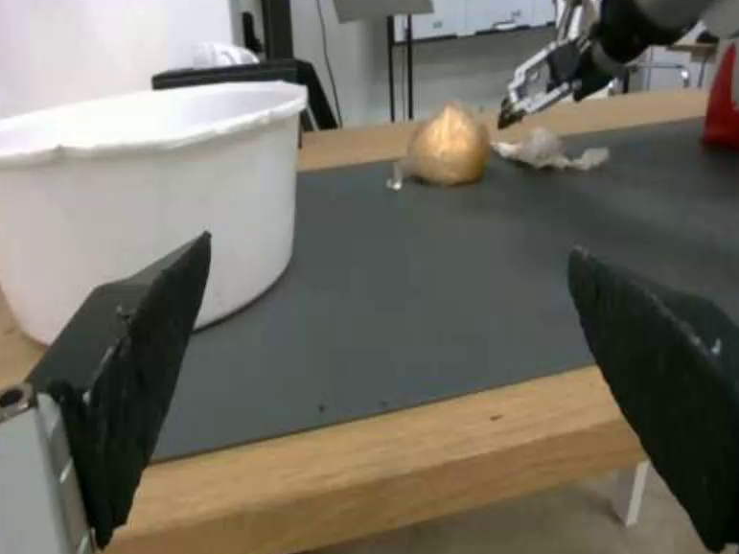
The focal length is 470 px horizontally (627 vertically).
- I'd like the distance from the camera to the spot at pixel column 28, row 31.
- Looks like 26.4 inches.
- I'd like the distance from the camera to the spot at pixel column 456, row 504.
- Looks like 8.4 inches.
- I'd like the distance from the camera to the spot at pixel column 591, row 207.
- Looks like 16.1 inches.
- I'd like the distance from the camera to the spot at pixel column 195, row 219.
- Looks like 10.2 inches.
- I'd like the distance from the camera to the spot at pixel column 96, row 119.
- Looks like 15.3 inches.
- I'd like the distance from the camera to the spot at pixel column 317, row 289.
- Looks like 12.5 inches.
